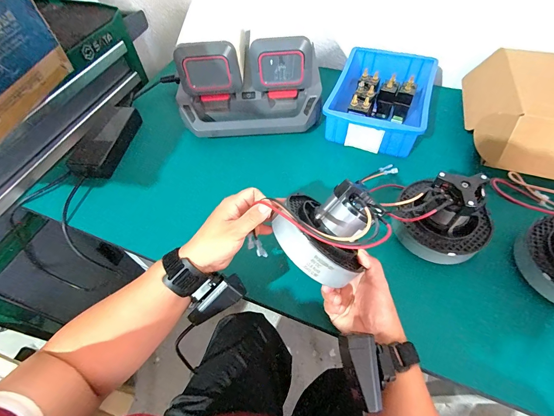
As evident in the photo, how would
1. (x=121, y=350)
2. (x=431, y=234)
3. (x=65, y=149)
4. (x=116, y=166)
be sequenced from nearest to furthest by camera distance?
1. (x=121, y=350)
2. (x=431, y=234)
3. (x=116, y=166)
4. (x=65, y=149)

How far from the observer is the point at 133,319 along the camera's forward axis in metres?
0.31

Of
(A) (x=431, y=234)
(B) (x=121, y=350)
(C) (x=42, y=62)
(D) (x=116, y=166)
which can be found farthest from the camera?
(D) (x=116, y=166)

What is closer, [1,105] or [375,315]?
[375,315]

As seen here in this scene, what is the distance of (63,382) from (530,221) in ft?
1.89

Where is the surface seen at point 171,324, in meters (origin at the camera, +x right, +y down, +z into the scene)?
(-0.125, 0.137, 0.340)

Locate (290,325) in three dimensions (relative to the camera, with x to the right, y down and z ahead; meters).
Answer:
(0.050, 0.440, 1.078)

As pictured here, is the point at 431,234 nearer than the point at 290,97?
Yes

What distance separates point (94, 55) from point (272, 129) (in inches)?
17.26

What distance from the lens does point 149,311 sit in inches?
12.29

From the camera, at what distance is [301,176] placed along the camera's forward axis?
24.44 inches

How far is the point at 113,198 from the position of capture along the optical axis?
542mm

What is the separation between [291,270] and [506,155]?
0.38 metres

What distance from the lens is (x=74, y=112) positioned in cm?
63.1

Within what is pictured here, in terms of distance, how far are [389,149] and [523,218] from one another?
0.23 m

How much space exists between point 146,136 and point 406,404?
2.014 ft

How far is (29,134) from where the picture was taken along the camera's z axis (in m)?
0.55

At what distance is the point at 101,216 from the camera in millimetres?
530

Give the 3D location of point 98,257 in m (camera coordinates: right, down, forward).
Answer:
(-0.434, 0.119, 0.700)

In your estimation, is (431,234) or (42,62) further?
(42,62)

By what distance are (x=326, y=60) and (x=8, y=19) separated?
0.59 m

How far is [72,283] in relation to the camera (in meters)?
0.68

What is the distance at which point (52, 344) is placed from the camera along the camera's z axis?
0.30 metres
